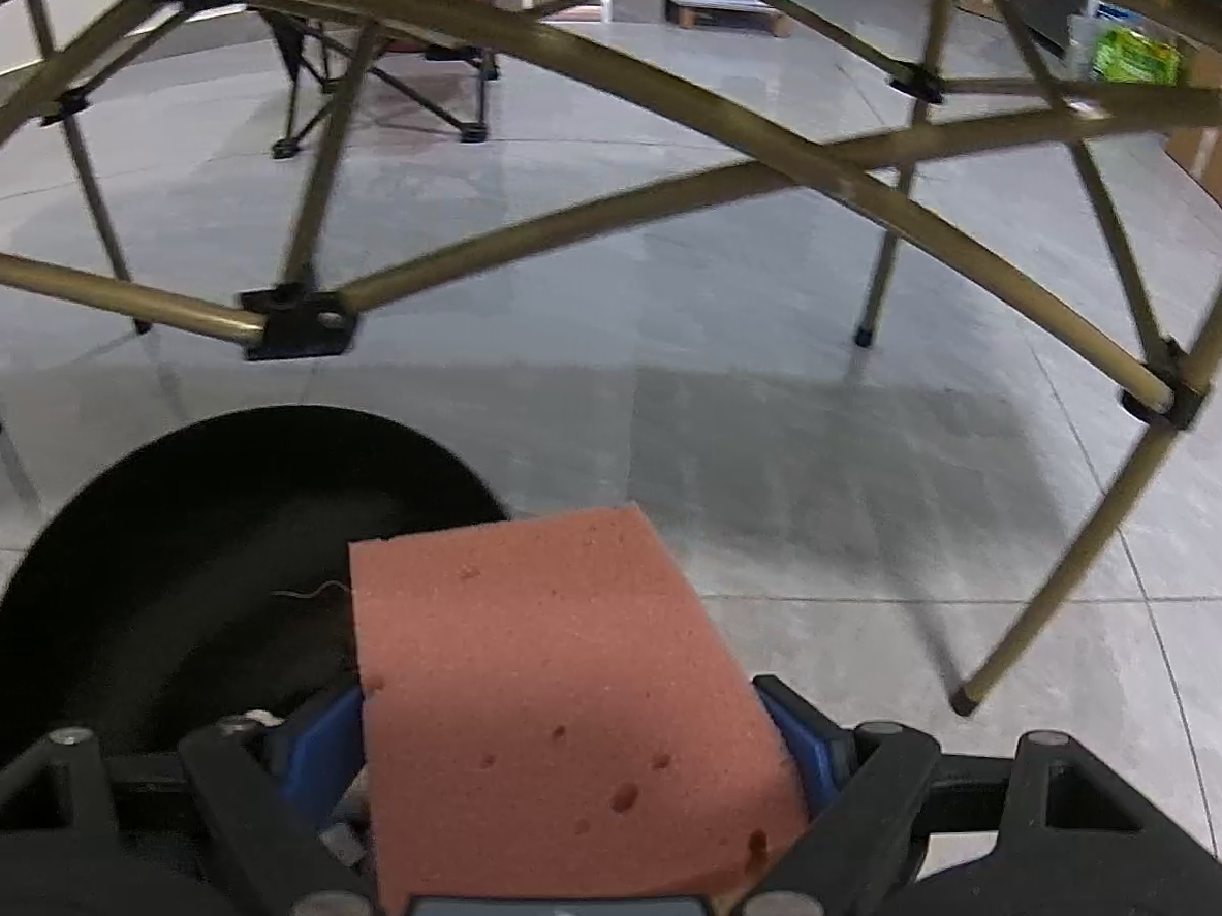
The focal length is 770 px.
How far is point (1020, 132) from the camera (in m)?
0.208
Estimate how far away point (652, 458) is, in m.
0.666
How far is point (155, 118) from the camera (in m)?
1.286
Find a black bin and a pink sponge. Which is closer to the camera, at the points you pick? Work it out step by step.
Black bin: at (167, 547), depth ~ 32.7 cm
Pink sponge: at (560, 692), depth ~ 12.4 cm
Depths: 12.4 < 32.7
Closer: pink sponge
